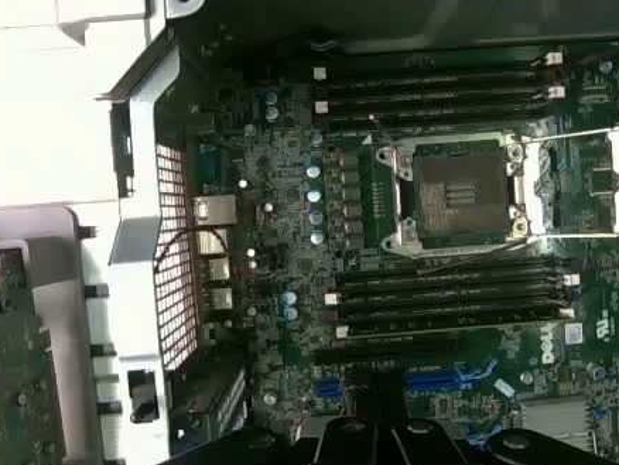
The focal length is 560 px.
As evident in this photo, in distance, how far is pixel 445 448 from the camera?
10.1 centimetres

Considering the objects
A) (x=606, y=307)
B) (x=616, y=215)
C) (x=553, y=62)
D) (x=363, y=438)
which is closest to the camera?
(x=363, y=438)

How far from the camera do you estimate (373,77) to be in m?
0.341

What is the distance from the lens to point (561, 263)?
344 mm

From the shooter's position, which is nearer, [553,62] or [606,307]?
[553,62]

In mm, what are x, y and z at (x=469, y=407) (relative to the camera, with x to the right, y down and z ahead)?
(103, 112, 353)

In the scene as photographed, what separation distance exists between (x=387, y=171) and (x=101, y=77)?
189 mm

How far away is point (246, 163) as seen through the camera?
1.157ft

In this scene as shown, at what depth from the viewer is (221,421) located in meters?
0.276

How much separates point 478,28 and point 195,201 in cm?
19.0

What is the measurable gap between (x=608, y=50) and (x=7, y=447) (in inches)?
16.61

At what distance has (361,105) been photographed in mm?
343

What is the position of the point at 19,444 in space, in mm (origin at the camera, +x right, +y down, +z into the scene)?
(-162, 119, 321)

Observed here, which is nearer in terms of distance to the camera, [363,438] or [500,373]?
[363,438]

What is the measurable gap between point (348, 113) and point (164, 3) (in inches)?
6.30

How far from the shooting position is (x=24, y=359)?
33.3 centimetres

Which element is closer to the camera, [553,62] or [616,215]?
[616,215]

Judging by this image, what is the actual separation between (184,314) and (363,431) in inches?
8.15

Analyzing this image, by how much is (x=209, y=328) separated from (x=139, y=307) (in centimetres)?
13.0

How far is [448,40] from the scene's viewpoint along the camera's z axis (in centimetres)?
33.0

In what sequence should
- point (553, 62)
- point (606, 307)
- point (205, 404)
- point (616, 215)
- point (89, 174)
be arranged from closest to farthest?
1. point (205, 404)
2. point (616, 215)
3. point (553, 62)
4. point (606, 307)
5. point (89, 174)

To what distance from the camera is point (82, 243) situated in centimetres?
37.9

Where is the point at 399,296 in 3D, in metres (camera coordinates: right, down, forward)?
(0.057, 0.040, 0.350)
